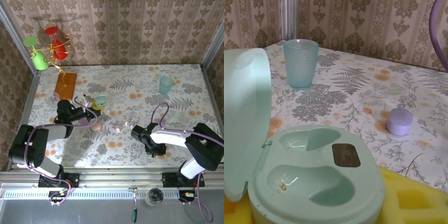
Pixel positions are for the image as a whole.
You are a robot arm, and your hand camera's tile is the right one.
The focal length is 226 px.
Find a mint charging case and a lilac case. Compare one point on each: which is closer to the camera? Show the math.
Mint charging case: pixel (317, 190), depth ~ 6.8 cm
Lilac case: pixel (399, 121), depth ~ 38.4 cm
Compare the depths: 6.8 < 38.4
Answer: mint charging case
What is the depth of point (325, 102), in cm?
47.6
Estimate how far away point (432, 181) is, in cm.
30.7
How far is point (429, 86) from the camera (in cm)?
56.1
